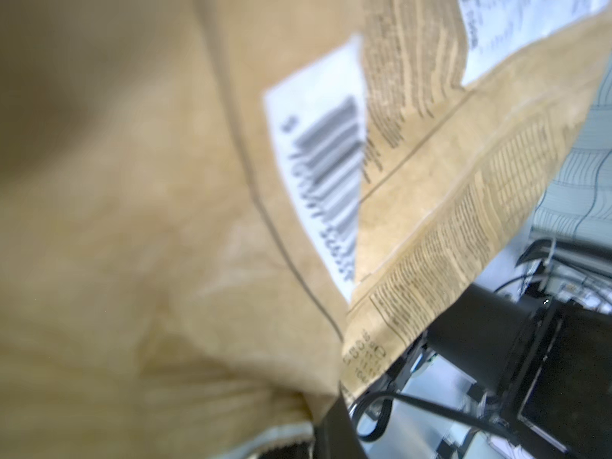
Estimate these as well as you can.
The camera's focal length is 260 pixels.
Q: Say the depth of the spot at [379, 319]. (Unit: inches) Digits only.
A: 5.0
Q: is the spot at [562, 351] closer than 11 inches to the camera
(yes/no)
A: Yes.
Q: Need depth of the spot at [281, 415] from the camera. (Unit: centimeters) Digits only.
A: 6.8
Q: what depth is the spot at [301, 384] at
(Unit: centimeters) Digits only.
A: 8.5
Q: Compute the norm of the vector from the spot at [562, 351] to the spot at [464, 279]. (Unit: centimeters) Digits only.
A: 5.4
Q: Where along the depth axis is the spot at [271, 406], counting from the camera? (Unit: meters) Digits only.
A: 0.070
